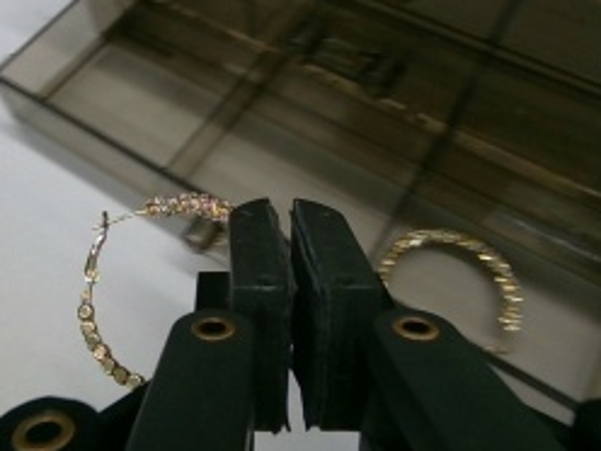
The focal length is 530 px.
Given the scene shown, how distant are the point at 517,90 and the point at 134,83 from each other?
0.481 feet

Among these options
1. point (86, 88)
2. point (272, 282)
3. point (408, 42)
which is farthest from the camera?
point (86, 88)

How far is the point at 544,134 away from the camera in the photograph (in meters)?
0.155

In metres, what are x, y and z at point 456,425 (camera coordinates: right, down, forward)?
(0.015, 0.020, 0.056)

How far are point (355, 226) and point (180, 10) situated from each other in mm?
102

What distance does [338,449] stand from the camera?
0.158 metres

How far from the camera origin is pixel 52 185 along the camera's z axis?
0.628 ft

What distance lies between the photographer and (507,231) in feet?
0.631

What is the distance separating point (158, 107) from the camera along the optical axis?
8.25 inches

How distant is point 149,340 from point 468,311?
10.4 centimetres

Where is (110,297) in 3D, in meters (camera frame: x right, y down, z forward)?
(-0.065, 0.024, 0.173)

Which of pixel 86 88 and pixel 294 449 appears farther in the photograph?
pixel 86 88

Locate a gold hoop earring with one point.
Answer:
[107,282]

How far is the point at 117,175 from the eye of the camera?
7.35 inches

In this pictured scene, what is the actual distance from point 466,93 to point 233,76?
3.94 inches

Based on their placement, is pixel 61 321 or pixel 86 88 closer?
pixel 61 321

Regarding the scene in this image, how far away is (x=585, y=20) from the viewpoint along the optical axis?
0.122 meters

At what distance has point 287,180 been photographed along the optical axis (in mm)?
198
